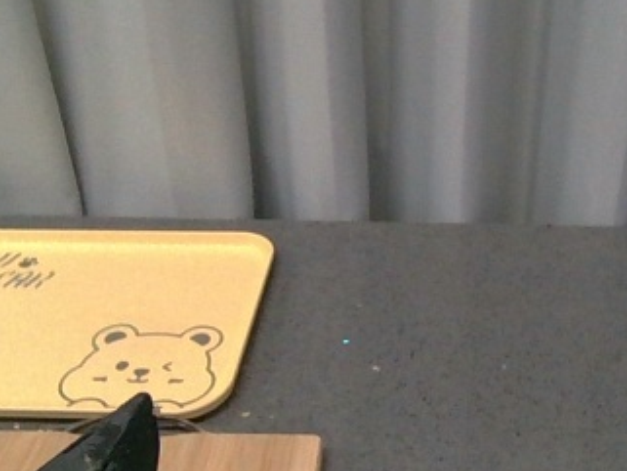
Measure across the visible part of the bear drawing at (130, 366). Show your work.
Physical size ≈ 9.6 cm
Opposite edges: (75, 366), (209, 366)
Size in the image = 209 - 75 = 134 px
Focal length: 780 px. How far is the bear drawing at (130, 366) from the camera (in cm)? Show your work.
Depth = focal length · physical size / size in the image = 780 · 9.6 / 134 = 55.9 cm
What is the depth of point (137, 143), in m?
0.703
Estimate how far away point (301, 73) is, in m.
0.667
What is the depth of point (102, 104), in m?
0.691
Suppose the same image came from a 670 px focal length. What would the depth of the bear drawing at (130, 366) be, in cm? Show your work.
Depth = focal length · physical size / size in the image = 670 · 9.6 / 134 = 48.0 cm
